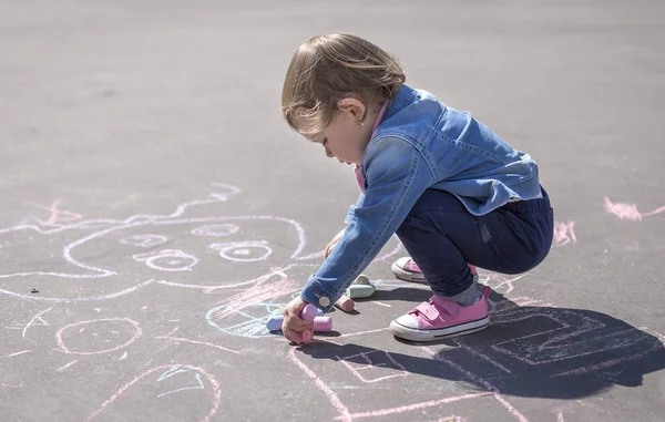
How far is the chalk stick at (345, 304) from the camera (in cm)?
292.2
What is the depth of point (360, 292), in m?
3.043
